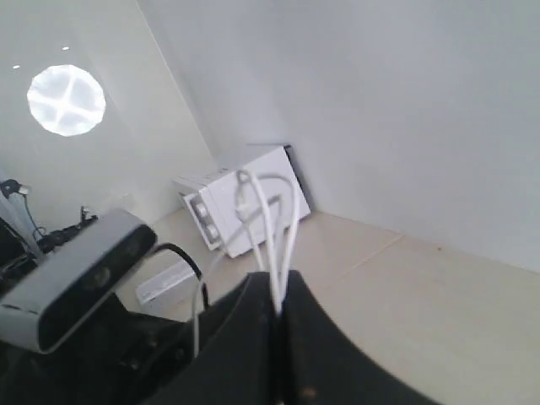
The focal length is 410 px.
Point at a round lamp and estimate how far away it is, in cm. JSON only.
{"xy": [66, 100], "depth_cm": 196.1}
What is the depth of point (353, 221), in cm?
117.0
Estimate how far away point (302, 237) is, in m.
1.214
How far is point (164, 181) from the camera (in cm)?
215.1
